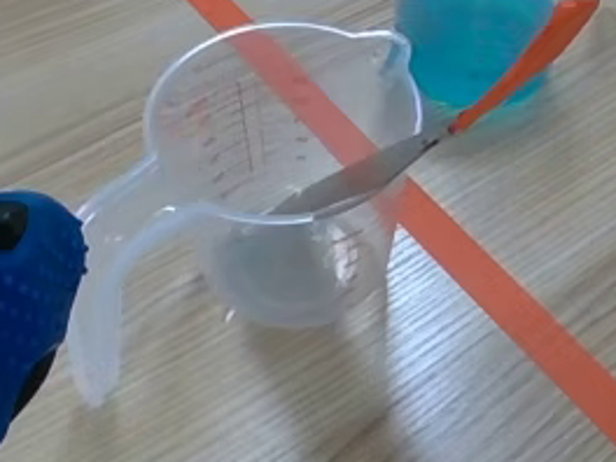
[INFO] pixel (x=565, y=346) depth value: 13.8 inches
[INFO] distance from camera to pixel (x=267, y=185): 15.2 inches
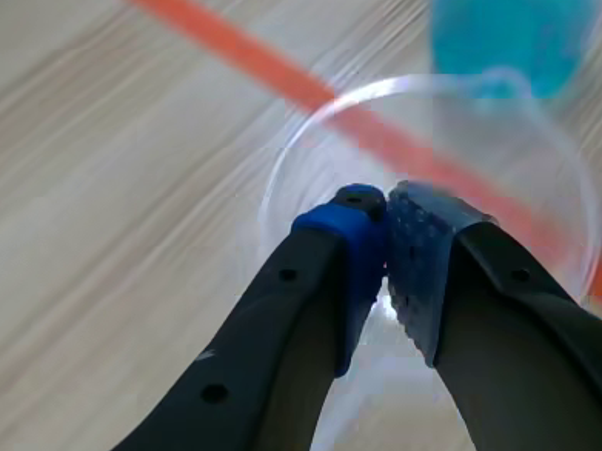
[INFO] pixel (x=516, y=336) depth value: 3.0 inches
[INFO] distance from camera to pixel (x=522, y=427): 3.0 inches
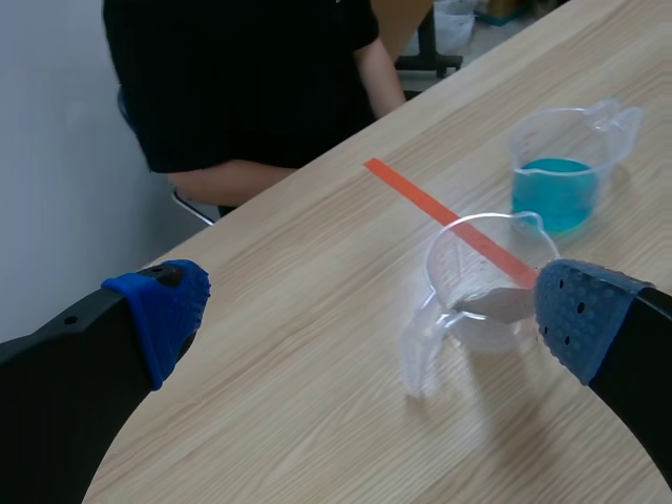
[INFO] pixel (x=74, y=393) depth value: 2.7 inches
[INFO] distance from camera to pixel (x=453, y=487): 11.6 inches
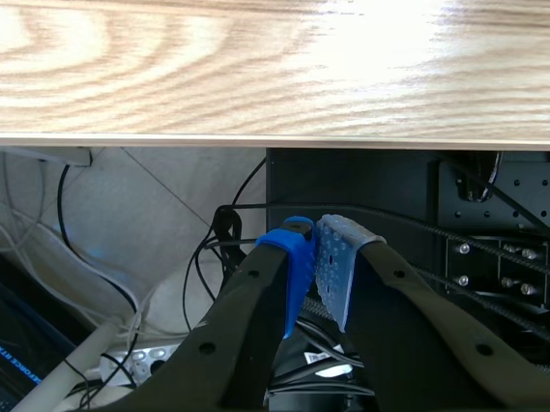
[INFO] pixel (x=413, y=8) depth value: 4.5 inches
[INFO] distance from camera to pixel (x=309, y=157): 13.8 inches
